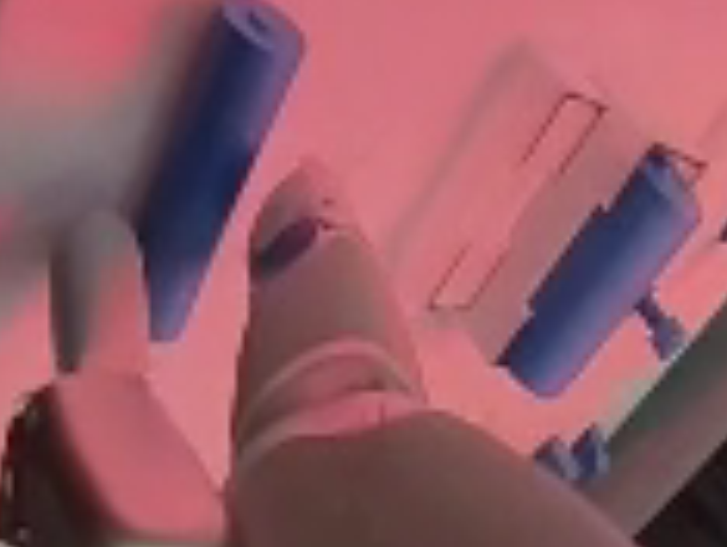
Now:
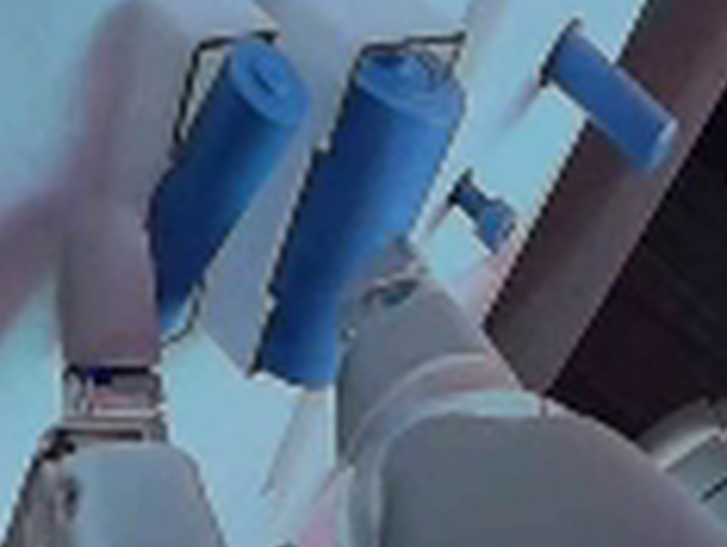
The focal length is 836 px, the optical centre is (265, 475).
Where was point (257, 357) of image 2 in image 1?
[503, 353]
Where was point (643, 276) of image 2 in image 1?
[713, 491]
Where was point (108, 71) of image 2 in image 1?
[489, 82]
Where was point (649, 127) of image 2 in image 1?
out of view
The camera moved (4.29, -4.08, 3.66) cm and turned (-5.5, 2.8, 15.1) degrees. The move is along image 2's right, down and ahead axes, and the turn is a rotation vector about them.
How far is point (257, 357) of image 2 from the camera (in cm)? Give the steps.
In image 1: (503, 353)
Lens distortion: too large to triangulate
Estimated depth ≈ 17.9 cm
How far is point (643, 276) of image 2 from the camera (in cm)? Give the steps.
In image 1: (713, 491)
Lens distortion: too large to triangulate
Estimated depth ≈ 185.1 cm
